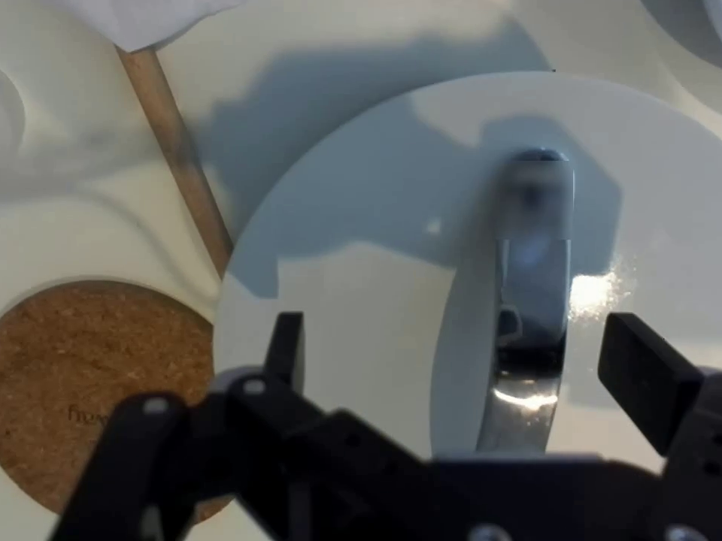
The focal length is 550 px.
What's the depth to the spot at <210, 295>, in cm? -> ~32.8cm
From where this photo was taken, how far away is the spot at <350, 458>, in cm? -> ~8.7cm
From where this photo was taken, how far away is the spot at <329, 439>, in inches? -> ~3.6in
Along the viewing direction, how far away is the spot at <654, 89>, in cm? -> ~28.3cm
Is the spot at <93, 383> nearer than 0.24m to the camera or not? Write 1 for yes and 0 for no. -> 0
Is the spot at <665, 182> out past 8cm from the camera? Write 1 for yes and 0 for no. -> 1
